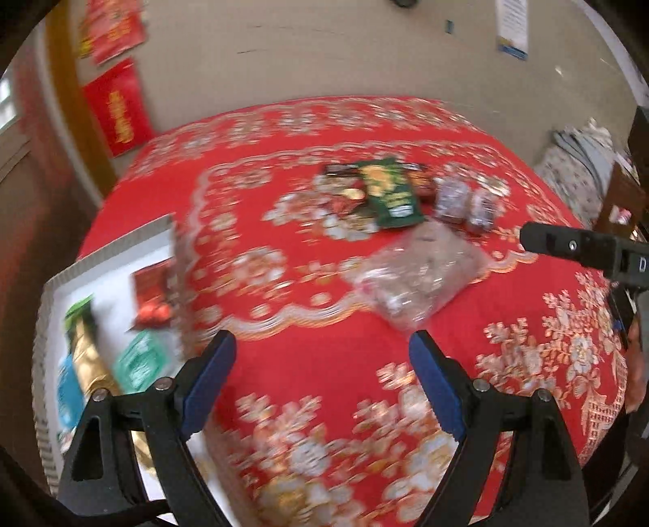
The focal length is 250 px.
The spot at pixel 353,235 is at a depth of 242 millimetres.
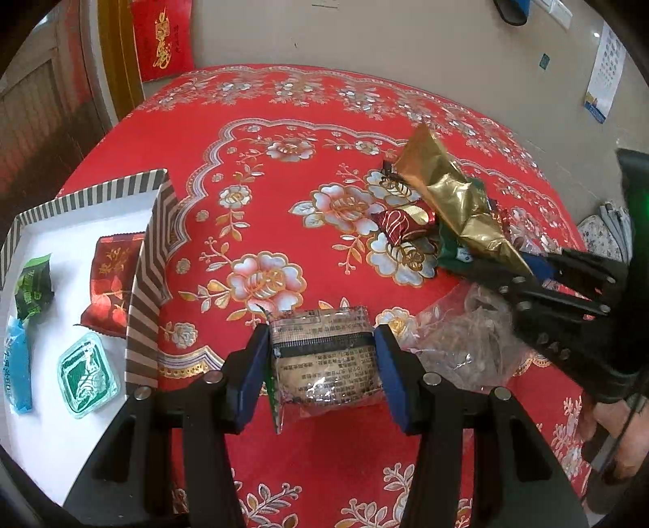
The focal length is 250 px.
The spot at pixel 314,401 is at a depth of 92 millimetres.
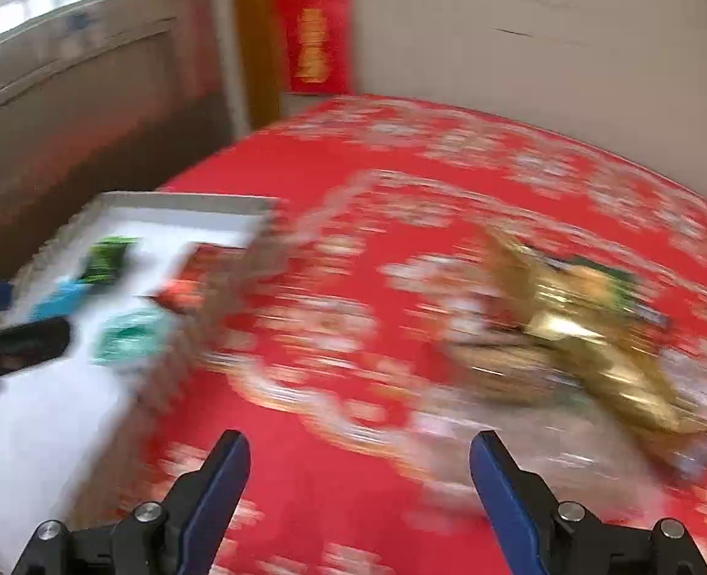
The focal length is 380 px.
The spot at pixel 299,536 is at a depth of 144 millimetres.
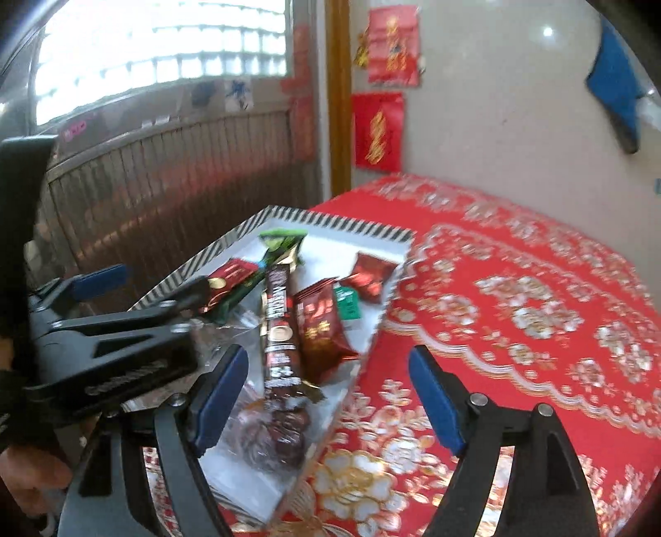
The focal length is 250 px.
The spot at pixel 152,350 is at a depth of 79 millimetres.
